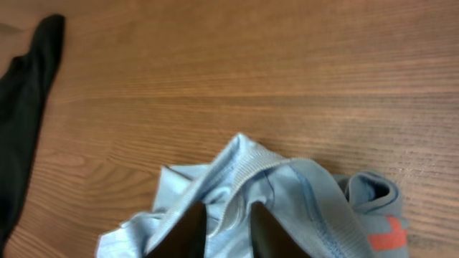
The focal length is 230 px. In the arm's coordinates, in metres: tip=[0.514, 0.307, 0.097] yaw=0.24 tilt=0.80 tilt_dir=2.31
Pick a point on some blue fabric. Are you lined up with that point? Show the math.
Blue fabric: pixel (330, 210)
Spot straight below the gripper: (285, 200)
Error right in the image ≈ 0.037 m
Error up in the image ≈ -0.002 m
Image right, in the arm's axes = (cos(yaw), sin(yaw)) = (cos(0.24), sin(0.24)) = (0.971, 0.238)
Image up, in the arm's axes = (-sin(yaw), cos(yaw)) = (-0.238, 0.971)
Move = error right · image right + error up · image up = 0.037 · (0.971, 0.238) + (-0.002) · (-0.238, 0.971) = (0.036, 0.007) m
Target = tip + move = (0.514, 0.307) + (0.036, 0.007) = (0.550, 0.314) m
Distance to move = √(0.036² + 0.007²) = 0.037 m
Lined up (within 0.02 m)? 0.037 ≥ 0.02, so no
